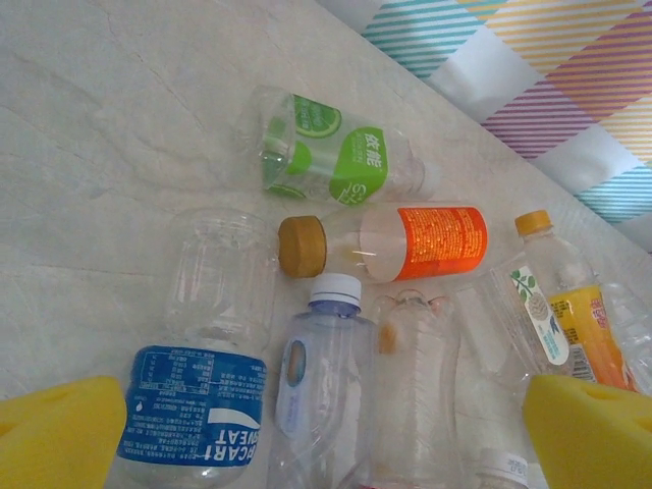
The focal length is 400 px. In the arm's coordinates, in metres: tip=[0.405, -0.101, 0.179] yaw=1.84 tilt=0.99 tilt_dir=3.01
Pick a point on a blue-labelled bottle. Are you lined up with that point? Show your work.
Blue-labelled bottle: at (194, 418)
Where the gripper would land if lowered vertically: (208, 410)
Error right in the image ~ -0.005 m
Error up in the image ~ -0.003 m
Image right, in the arm's axes = (cos(yaw), sin(yaw)) = (cos(1.84), sin(1.84)) = (-0.266, 0.964)
Image up, in the arm's axes = (-sin(yaw), cos(yaw)) = (-0.964, -0.266)
Move = error right * image right + error up * image up = -0.005 * (-0.266, 0.964) + (-0.003) * (-0.964, -0.266) = (0.004, -0.004) m
Target = tip + move = (0.405, -0.101) + (0.004, -0.004) = (0.409, -0.105) m
Length of the move = sqrt(0.004**2 + (-0.004)**2) = 0.006 m
Lined up (within 0.02 m)? 0.006 < 0.02, so yes
